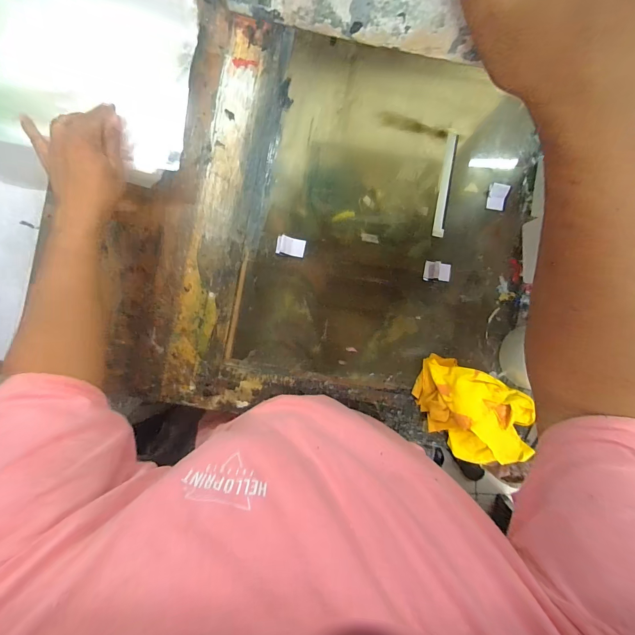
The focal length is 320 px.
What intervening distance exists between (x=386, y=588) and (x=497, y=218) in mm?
497

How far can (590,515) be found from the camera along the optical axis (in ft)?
0.70

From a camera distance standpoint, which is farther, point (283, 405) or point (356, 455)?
point (283, 405)

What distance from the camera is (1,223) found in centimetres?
47.3

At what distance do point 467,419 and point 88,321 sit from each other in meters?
0.52

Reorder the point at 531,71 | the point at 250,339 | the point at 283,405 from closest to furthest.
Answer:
the point at 531,71 → the point at 283,405 → the point at 250,339

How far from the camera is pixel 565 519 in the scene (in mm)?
224

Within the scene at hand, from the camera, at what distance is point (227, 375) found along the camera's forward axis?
0.48m

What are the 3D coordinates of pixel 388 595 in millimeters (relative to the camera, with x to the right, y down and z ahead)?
(46, 180, 206)

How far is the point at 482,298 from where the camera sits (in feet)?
1.66

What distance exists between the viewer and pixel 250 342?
22.96 inches

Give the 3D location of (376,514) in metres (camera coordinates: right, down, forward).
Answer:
(0.049, 0.162, 0.262)

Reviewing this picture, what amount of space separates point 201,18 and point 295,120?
217 mm

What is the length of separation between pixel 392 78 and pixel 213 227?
1.207 ft

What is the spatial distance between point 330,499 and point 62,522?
189 millimetres

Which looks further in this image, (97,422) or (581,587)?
(97,422)

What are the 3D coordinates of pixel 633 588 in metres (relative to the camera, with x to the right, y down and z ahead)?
(0.187, 0.160, 0.188)

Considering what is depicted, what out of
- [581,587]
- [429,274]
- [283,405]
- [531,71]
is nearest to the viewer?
[531,71]

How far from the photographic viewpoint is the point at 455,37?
0.20 meters

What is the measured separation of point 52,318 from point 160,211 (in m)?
0.22

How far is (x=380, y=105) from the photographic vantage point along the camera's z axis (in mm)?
478

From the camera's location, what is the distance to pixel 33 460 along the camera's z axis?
0.823ft

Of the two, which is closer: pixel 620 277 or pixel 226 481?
pixel 620 277
